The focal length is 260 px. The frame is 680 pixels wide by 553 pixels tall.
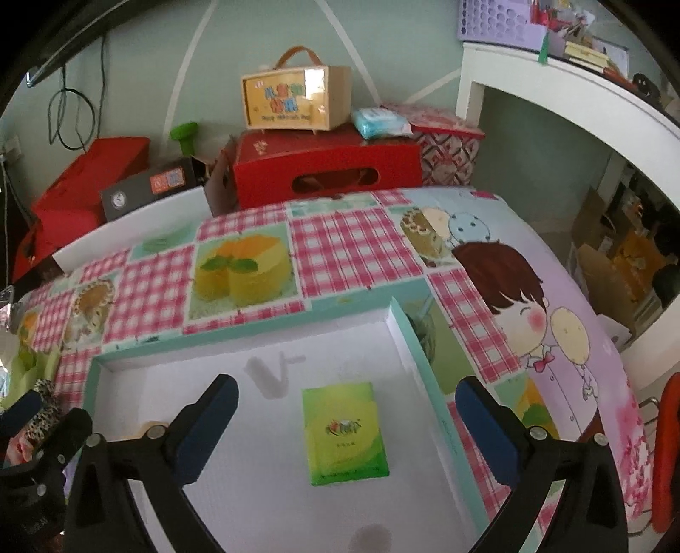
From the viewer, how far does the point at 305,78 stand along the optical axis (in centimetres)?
33.4

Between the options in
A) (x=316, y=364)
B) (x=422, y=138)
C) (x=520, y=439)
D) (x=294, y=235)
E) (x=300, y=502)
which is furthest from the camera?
(x=422, y=138)

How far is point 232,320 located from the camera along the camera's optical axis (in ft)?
0.727

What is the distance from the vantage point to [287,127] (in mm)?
426

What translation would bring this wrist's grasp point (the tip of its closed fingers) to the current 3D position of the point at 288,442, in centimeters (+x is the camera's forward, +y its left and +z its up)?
(2.9, 3.9, -6.1)

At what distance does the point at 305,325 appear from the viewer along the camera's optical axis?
0.199 metres

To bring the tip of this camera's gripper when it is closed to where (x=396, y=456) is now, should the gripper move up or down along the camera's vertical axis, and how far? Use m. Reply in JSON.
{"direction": "down", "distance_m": 0.069}

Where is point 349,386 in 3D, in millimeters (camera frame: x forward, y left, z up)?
(161, -3, -55)

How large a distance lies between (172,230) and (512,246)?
1.508 feet

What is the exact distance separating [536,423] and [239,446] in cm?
23.0

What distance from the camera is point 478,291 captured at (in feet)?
0.790

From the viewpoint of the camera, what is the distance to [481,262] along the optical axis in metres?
0.262

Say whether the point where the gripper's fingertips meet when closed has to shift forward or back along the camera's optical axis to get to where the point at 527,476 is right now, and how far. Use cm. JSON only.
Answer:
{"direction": "back", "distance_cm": 8.5}

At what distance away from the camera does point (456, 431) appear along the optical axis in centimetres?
13.9

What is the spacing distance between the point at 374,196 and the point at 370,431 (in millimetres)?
303

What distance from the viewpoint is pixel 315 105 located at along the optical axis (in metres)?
0.376

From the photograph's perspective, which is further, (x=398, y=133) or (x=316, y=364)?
(x=398, y=133)

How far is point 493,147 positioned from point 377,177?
56.6 centimetres

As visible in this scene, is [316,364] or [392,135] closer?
[316,364]

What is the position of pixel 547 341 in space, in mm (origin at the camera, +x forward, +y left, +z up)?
(193, -194, -40)

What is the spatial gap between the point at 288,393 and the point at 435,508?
0.135 m

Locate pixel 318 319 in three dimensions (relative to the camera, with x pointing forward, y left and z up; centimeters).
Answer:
(19.9, 2.0, -1.5)

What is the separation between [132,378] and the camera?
0.579ft

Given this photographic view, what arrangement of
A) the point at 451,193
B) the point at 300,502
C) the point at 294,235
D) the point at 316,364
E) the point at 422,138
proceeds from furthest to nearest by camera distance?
the point at 422,138 → the point at 451,193 → the point at 294,235 → the point at 316,364 → the point at 300,502

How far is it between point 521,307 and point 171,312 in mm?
357

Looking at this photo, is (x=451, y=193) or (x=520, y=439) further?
(x=451, y=193)

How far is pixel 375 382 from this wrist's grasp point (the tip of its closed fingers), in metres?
0.065
